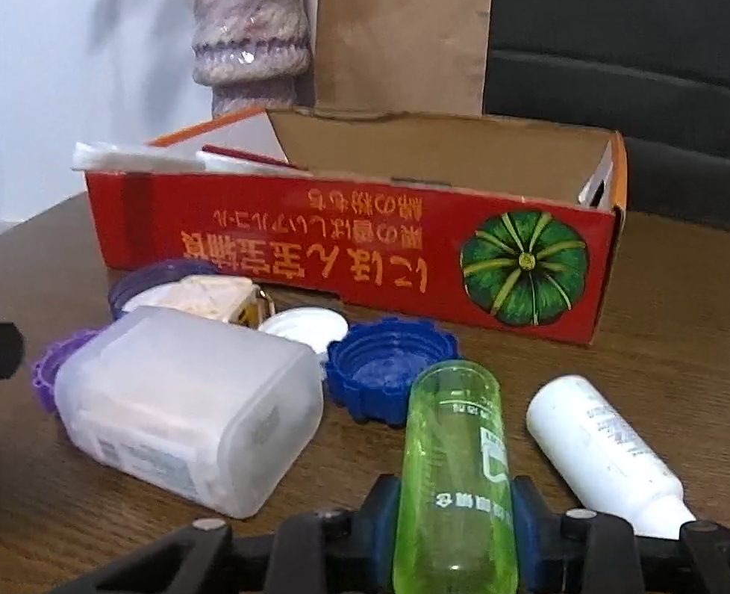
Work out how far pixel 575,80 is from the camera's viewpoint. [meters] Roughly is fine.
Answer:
It's roughly 0.43 meters from the lens.
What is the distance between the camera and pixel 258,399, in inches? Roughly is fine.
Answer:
7 inches, roughly.
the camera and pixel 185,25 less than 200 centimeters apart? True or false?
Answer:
true
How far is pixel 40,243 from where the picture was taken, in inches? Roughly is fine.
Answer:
The camera is 17 inches from pixel 40,243.
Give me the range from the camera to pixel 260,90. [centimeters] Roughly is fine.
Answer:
Roughly 58 centimeters from the viewpoint.
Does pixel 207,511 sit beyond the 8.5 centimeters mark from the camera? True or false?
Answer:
true
